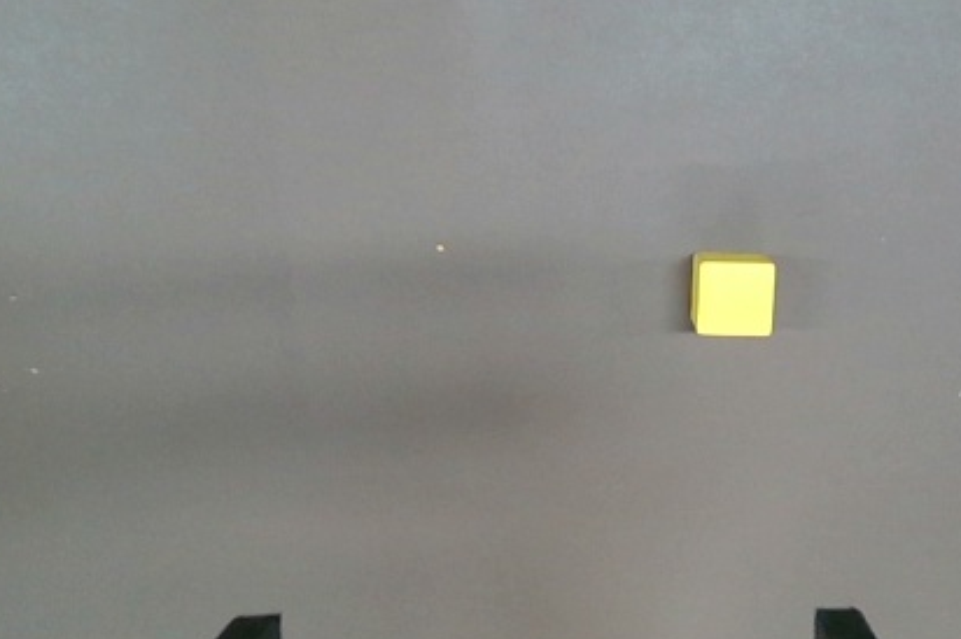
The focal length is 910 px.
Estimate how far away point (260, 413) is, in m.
0.66
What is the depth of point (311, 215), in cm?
63.5
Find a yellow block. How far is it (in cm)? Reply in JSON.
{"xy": [731, 283], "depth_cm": 59.4}
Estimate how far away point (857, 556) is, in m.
0.68
